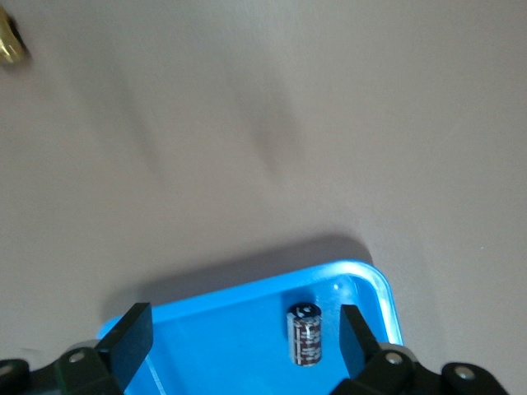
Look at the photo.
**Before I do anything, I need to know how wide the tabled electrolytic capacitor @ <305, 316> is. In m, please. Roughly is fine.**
about 0.03m

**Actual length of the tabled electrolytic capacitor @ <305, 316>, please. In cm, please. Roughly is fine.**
about 5cm

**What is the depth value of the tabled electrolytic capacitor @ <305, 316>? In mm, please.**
about 273mm

